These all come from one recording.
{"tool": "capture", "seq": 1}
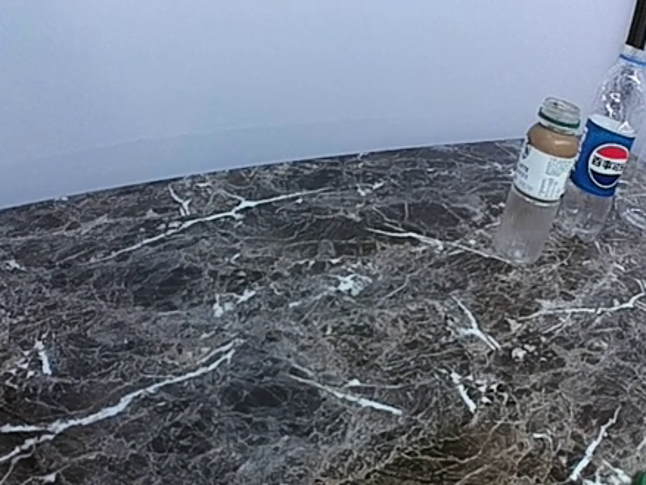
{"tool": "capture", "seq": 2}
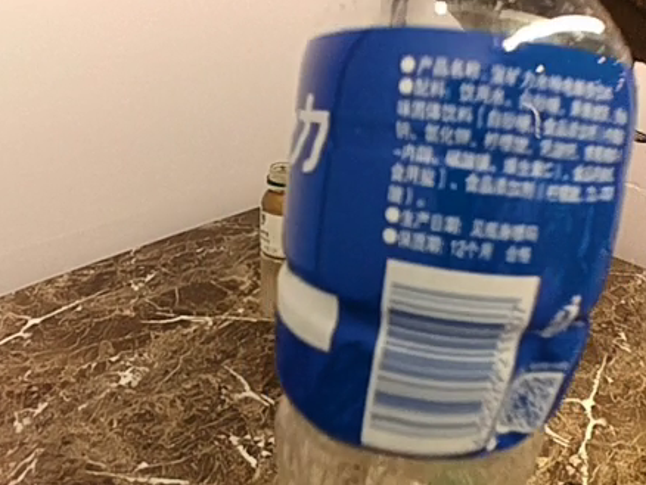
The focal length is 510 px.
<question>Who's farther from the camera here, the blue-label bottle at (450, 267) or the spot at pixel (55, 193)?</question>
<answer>spot at pixel (55, 193)</answer>
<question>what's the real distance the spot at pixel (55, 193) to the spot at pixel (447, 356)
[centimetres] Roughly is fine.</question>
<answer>65</answer>
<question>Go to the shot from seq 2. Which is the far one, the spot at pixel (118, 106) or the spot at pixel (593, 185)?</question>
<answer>spot at pixel (118, 106)</answer>
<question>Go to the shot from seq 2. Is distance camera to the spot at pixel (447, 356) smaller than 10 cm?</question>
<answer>yes</answer>
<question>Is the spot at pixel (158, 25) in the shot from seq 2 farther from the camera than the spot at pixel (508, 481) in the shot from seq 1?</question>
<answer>yes</answer>
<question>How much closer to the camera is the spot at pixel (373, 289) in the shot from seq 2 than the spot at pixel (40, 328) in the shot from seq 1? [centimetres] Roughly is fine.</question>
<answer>29</answer>
